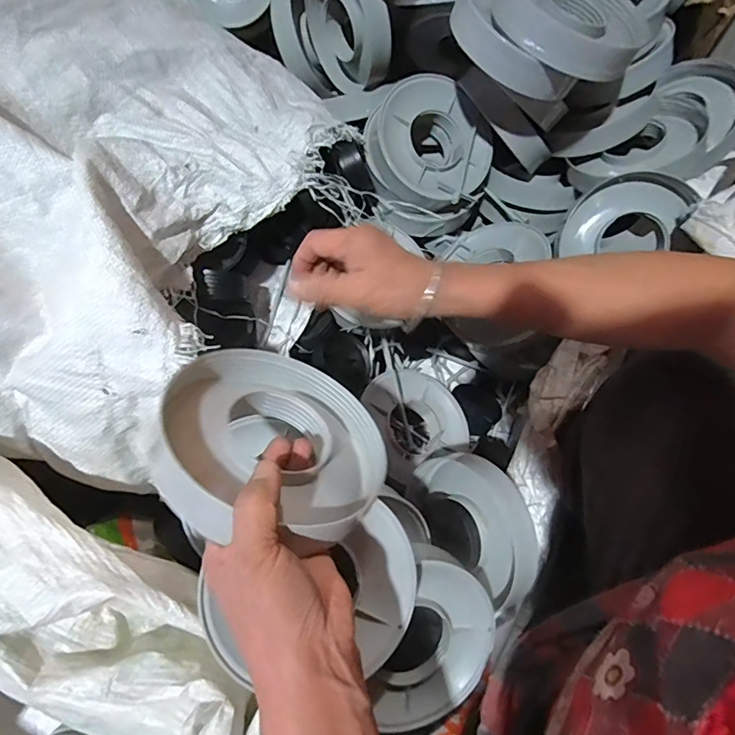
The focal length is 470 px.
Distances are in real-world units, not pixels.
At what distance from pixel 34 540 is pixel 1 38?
1.412 ft

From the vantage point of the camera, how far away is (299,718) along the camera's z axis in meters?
0.219

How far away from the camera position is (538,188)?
652 millimetres

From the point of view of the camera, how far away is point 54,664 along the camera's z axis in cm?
35.1

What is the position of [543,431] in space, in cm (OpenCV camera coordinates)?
(19.0, 6.9, 50.9)

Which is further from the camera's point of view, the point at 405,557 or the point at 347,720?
the point at 405,557

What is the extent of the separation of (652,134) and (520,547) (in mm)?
544

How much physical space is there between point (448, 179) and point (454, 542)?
1.417 feet

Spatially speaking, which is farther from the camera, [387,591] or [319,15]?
[319,15]

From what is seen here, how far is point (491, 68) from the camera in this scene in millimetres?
477

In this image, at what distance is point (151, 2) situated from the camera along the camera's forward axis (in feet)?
1.644

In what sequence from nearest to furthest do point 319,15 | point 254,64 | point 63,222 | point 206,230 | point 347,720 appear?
point 347,720 → point 63,222 → point 206,230 → point 254,64 → point 319,15

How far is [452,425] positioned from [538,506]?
0.157 metres

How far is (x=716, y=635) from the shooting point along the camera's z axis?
0.185 metres

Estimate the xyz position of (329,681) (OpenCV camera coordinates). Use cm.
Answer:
(-1.8, 15.4, 23.1)

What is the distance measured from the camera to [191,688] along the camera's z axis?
34.6 centimetres

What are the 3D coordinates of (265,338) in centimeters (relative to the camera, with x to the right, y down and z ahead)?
(-12.3, -3.5, 56.9)

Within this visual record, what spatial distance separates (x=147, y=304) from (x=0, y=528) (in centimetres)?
19.7

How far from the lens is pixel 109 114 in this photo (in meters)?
0.468

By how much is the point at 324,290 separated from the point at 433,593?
0.925 feet

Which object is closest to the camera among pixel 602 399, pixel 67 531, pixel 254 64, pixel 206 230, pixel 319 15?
pixel 67 531

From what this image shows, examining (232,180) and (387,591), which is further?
(232,180)

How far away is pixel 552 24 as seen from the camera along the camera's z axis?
43.2 centimetres
